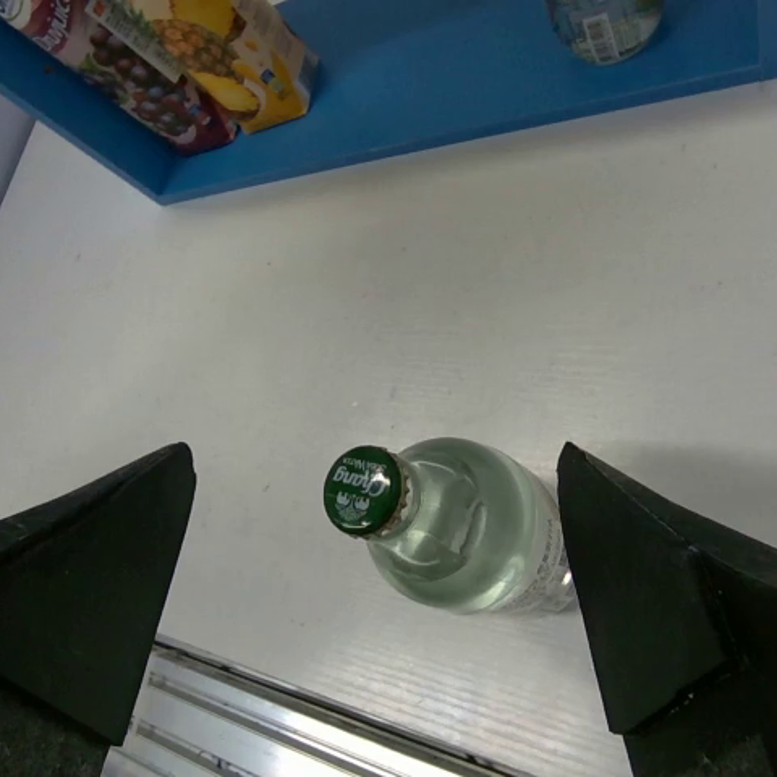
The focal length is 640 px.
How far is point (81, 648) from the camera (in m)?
0.099
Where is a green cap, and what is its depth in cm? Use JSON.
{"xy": [366, 478], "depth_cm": 18.9}
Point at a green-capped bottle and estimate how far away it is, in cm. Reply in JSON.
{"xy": [458, 525], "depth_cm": 21.0}
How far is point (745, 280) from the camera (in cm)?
31.6
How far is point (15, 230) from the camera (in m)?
0.751
